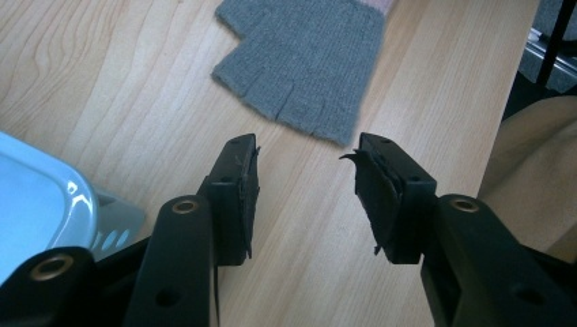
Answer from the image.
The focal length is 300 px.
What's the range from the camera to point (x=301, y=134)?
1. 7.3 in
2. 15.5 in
1.
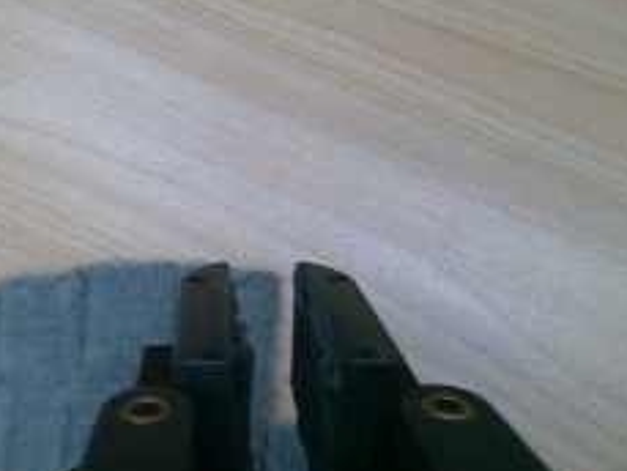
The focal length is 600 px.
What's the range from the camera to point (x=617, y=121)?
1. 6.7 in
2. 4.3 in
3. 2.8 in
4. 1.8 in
1.
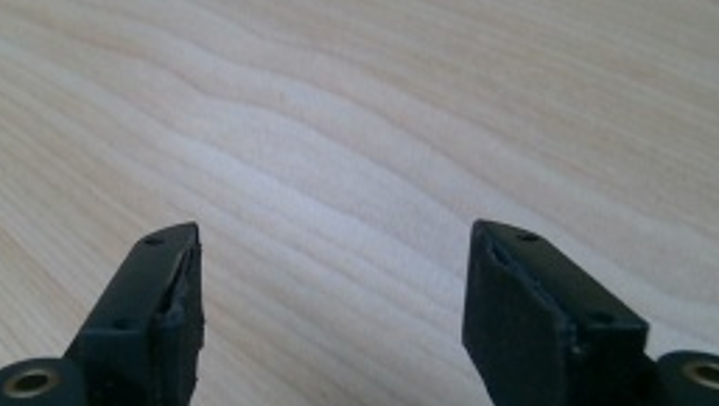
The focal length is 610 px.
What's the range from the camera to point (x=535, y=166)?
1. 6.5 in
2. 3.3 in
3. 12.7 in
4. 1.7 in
1.
